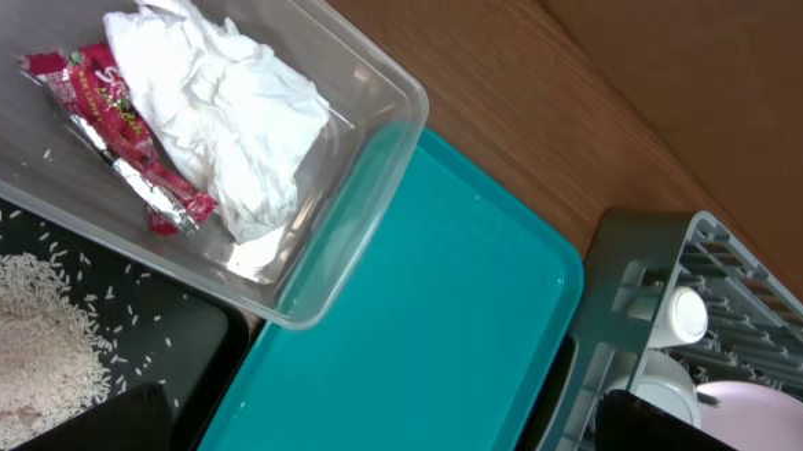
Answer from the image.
Query: Estimate how far the red snack wrapper sits to the left or right of the gripper tips.
Result: 0.187 meters left
Query: up/down in my cam frame to face the red snack wrapper
Result: up
Query: how far till the fingertips are even with the red snack wrapper
Result: about 0.220 meters
